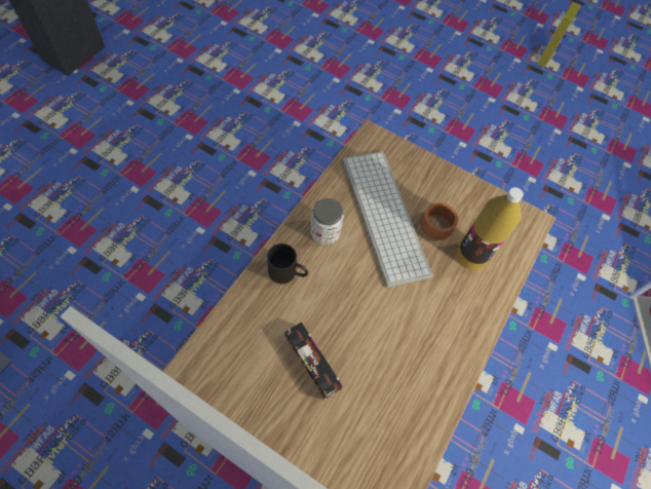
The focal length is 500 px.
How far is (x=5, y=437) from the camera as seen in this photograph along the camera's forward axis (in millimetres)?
1681

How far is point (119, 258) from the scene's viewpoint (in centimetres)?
202.4

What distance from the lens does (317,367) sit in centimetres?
117.5

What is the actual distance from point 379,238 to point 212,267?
903 millimetres

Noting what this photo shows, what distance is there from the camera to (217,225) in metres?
2.129

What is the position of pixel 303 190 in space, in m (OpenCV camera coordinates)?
(-0.100, -0.243, 2.246)

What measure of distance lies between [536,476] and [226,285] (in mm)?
1331

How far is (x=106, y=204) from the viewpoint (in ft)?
7.016

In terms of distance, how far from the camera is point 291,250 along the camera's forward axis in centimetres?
128.1

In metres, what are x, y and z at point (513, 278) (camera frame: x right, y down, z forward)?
(0.517, 0.094, 1.368)

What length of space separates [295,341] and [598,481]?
1.306 metres

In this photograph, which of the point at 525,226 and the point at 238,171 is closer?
the point at 525,226

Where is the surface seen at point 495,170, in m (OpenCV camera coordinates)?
(0.812, -0.356, 2.379)

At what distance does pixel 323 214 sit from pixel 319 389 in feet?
1.430

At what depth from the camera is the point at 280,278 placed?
128.3 centimetres

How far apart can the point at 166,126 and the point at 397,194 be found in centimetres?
139.1

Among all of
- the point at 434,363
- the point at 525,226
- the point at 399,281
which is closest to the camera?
the point at 434,363

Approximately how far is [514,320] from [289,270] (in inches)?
46.20

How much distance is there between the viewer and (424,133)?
2.460 m

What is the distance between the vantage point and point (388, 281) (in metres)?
1.321

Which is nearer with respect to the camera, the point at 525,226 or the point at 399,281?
the point at 399,281

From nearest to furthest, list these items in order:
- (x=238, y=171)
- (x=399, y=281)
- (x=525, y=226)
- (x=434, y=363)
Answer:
1. (x=434, y=363)
2. (x=399, y=281)
3. (x=525, y=226)
4. (x=238, y=171)
